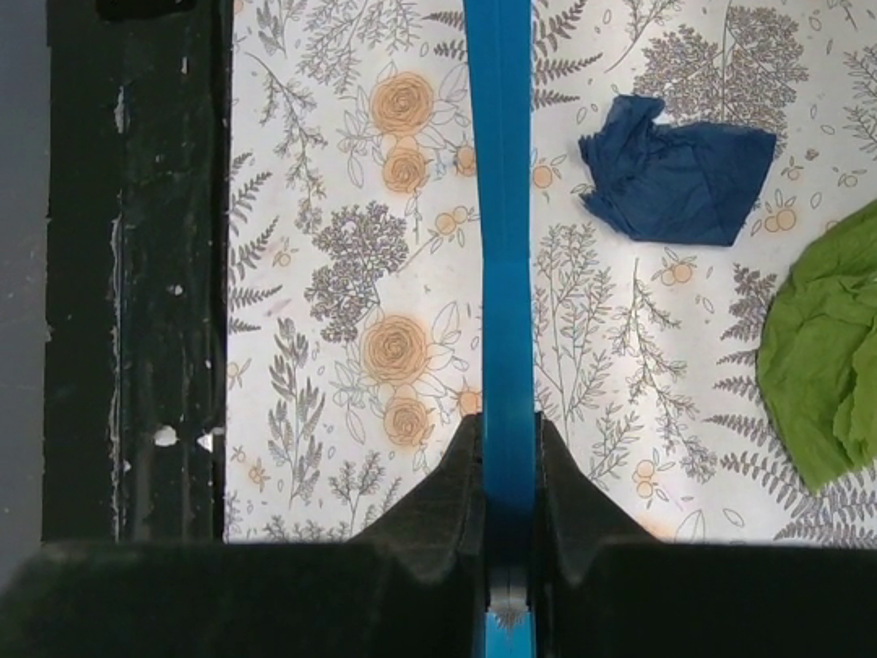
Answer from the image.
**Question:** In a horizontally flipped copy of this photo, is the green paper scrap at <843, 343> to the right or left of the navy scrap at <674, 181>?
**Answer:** Left.

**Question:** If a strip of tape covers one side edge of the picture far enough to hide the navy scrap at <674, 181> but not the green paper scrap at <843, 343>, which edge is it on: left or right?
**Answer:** Left.

